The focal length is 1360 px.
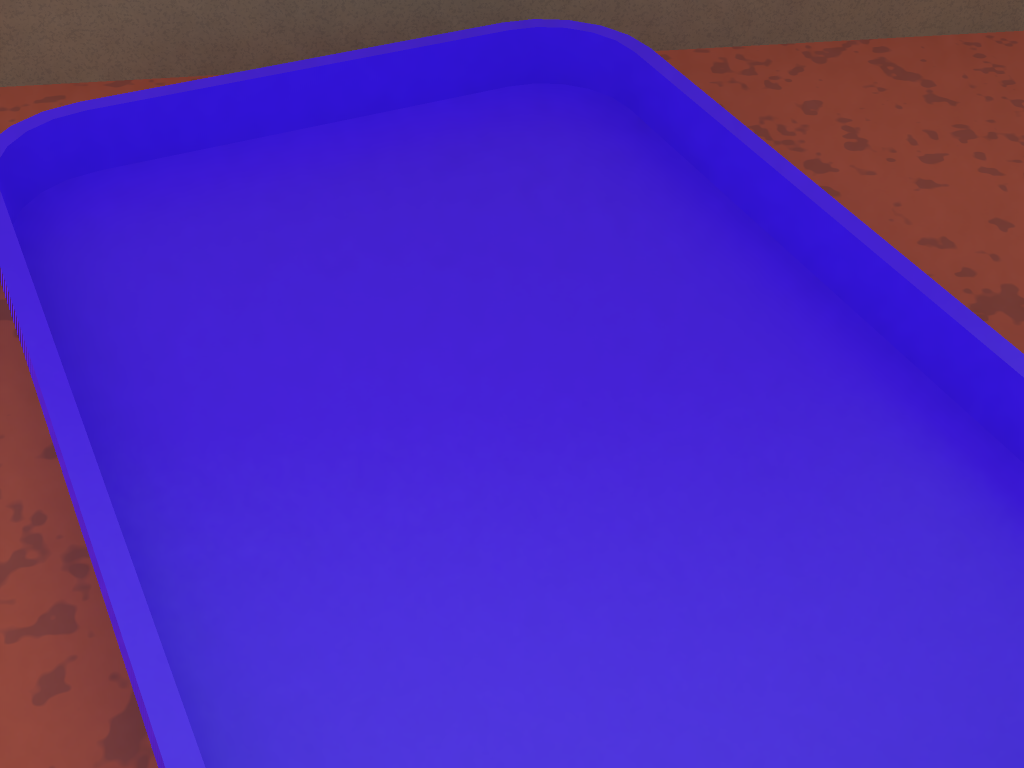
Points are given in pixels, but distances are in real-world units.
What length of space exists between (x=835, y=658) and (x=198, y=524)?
96 millimetres

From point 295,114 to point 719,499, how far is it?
0.462ft

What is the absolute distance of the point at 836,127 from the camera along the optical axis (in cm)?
31.5

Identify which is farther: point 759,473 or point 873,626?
point 759,473

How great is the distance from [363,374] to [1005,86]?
0.188 meters

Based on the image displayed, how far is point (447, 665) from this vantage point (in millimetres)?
189

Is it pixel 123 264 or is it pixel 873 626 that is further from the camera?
pixel 123 264

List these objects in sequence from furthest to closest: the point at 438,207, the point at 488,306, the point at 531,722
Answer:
the point at 438,207, the point at 488,306, the point at 531,722

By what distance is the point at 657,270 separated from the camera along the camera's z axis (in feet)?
0.866

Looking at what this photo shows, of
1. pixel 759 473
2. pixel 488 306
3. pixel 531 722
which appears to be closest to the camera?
pixel 531 722

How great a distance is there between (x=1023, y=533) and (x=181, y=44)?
8.63 inches

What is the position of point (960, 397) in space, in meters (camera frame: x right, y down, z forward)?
(0.077, 0.002, 0.234)

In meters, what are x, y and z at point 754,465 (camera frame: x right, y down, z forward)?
(0.039, 0.013, 0.222)

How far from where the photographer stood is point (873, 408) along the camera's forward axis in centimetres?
23.3

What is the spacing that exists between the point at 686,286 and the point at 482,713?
106mm

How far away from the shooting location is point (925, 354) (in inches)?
9.41

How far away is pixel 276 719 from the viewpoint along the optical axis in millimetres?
181

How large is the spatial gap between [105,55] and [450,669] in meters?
0.198

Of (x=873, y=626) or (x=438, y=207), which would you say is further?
(x=438, y=207)

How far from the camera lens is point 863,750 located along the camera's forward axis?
7.06 inches

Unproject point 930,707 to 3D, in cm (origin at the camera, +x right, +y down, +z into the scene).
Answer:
(5.7, 4.4, 18.5)

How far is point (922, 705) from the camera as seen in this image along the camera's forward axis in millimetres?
185

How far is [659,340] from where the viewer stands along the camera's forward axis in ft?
0.810
